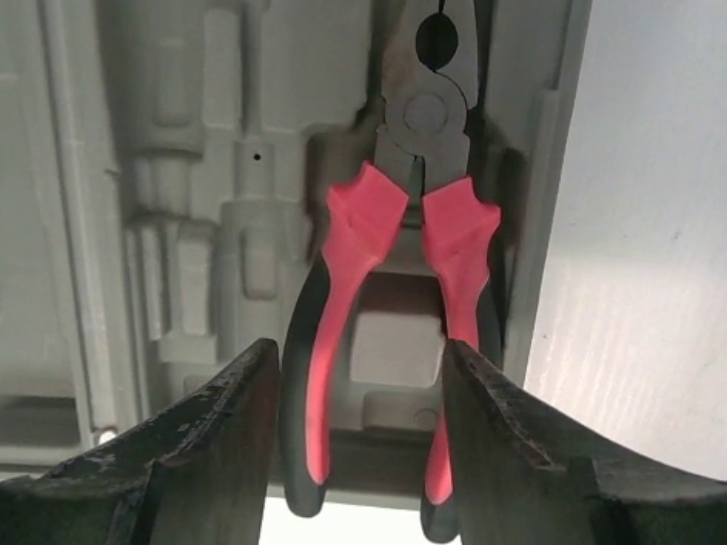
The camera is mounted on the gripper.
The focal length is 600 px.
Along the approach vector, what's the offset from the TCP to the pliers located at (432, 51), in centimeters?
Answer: 6.1 cm
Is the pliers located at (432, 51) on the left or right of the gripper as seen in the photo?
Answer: right
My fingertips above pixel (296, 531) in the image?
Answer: yes
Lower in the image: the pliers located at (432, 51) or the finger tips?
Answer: the finger tips
